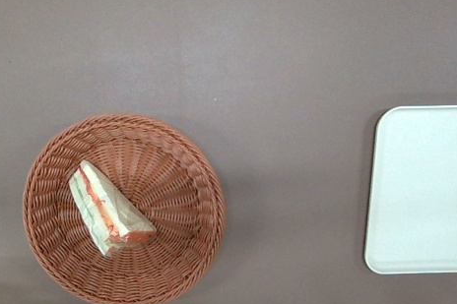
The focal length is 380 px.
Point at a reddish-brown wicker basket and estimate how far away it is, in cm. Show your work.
Pixel: (155, 164)
Edge pixels: (24, 212), (224, 212)
Size in the image = 224 - 24 = 200 px
Physical size ≈ 28.8 cm
Depth = focal length · physical size / size in the image = 380 · 28.8 / 200 = 54.7 cm
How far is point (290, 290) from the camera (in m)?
0.636
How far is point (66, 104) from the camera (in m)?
0.566
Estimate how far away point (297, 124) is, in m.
0.573
